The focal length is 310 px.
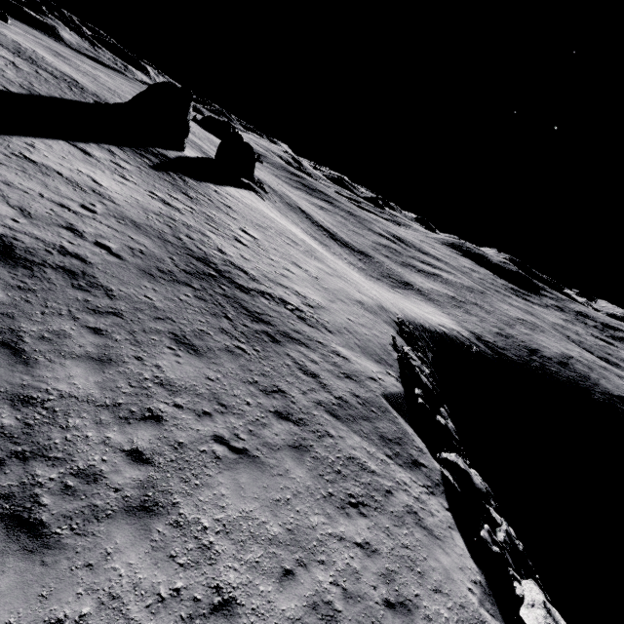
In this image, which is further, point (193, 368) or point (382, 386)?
point (382, 386)

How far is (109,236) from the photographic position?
43.8 ft

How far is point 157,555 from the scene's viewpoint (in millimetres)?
5531

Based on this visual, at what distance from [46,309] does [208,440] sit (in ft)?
19.2

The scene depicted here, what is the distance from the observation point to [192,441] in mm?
7680

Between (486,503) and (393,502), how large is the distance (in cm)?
502

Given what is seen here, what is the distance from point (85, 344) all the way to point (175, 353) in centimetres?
235

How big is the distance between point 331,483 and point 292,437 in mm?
1635

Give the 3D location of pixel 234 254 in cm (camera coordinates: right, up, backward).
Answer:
(-465, 342, -1872)

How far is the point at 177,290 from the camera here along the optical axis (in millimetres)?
12711

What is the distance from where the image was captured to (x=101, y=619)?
4605mm

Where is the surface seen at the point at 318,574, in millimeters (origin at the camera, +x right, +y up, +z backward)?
(132, -5487, -6516)

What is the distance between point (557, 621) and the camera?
7.88m

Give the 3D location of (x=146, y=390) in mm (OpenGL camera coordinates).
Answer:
(-4345, -2064, -8203)

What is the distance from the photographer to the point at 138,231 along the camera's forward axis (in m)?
15.1

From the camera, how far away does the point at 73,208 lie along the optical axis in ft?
45.1

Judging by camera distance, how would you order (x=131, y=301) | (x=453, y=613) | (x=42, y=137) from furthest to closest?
(x=42, y=137) > (x=131, y=301) > (x=453, y=613)

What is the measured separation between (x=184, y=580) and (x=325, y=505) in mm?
3593

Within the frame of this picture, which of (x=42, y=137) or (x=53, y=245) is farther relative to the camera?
(x=42, y=137)

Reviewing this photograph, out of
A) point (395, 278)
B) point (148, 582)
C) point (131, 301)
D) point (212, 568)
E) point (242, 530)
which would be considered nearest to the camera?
point (148, 582)

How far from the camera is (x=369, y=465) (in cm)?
987

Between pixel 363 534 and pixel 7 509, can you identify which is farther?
pixel 363 534

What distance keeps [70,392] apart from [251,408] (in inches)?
177
